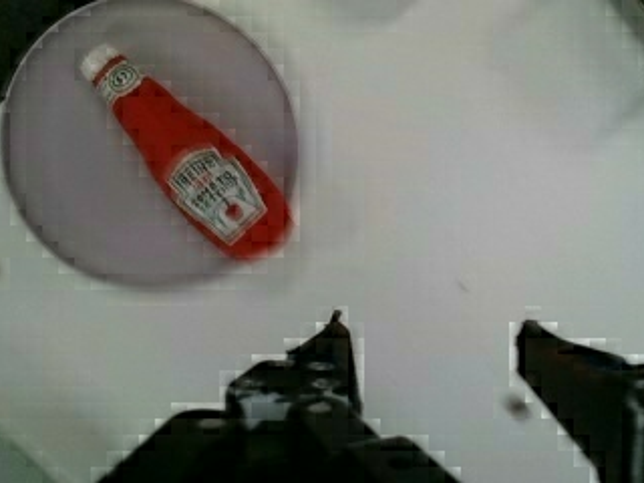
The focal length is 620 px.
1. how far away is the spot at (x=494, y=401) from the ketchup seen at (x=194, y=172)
30.9 centimetres
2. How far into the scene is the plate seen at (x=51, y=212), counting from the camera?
48.7 centimetres
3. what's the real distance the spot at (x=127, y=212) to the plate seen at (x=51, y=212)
5.8 centimetres
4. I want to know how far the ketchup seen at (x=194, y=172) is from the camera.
45.4 centimetres
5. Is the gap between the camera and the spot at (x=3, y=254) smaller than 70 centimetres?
yes
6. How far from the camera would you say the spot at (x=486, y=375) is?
52.3 centimetres
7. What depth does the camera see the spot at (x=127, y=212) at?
49.3 centimetres
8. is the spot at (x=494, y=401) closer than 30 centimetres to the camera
no
